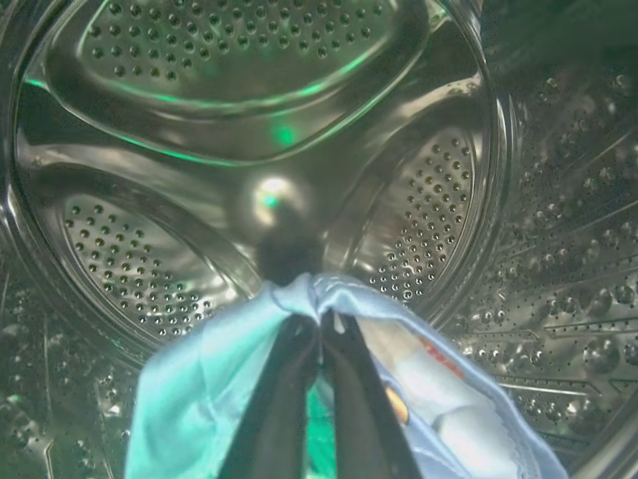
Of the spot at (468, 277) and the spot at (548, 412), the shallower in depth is the spot at (548, 412).
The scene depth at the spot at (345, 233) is 35 centimetres.
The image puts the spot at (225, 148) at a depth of 31 centimetres.
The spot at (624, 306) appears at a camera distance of 22 centimetres.
